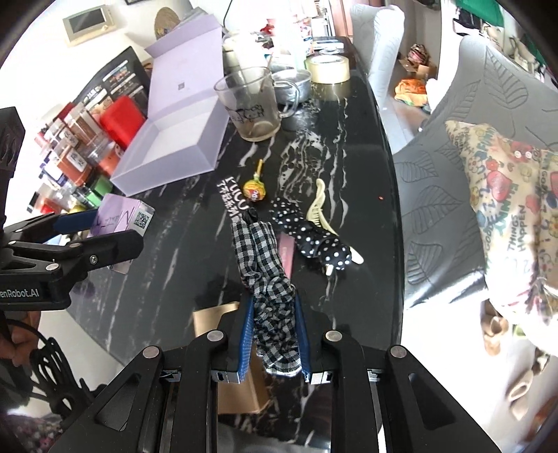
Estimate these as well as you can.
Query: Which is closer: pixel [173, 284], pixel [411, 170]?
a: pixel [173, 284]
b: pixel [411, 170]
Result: a
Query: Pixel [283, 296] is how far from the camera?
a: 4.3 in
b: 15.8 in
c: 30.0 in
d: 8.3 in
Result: a
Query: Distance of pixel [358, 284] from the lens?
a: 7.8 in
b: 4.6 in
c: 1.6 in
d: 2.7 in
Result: a
